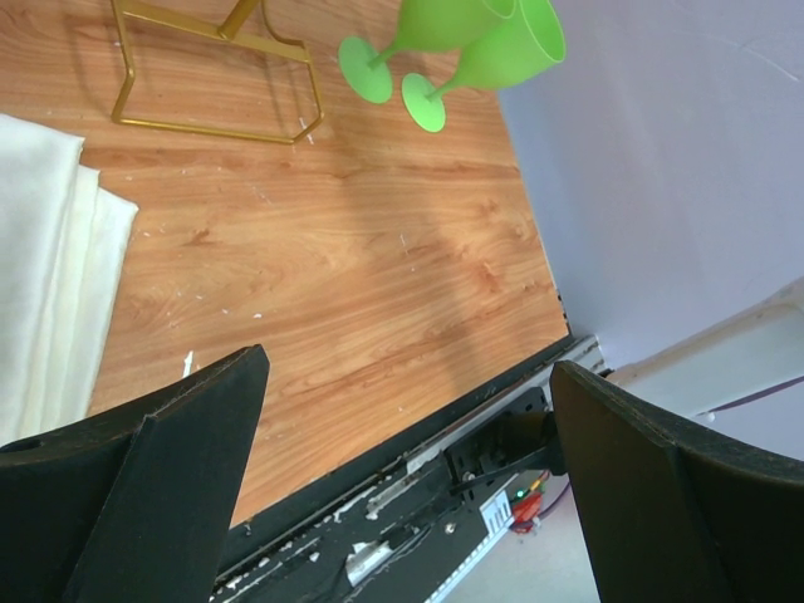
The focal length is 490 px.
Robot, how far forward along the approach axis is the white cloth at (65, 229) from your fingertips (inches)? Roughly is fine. The white cloth at (65, 229) is 5 inches ahead.
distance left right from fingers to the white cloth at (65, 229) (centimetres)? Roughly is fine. For the white cloth at (65, 229): 20 centimetres left.
